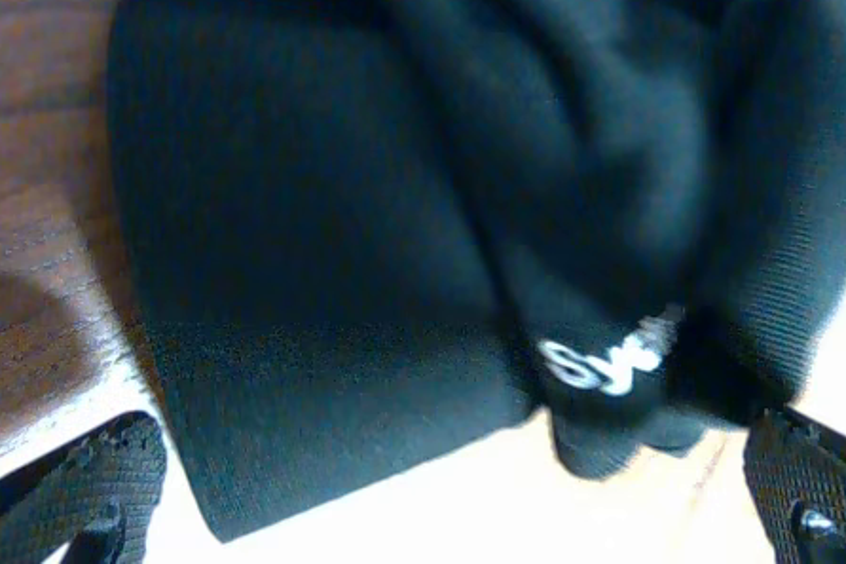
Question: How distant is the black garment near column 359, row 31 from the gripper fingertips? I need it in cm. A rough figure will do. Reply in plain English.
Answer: Straight-line range from the fingertips to the black garment near column 359, row 31: 8 centimeters.

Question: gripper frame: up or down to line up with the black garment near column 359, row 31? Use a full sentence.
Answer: In the gripper's frame, pointing straight at the black garment near column 359, row 31 requires the gripper to move up.

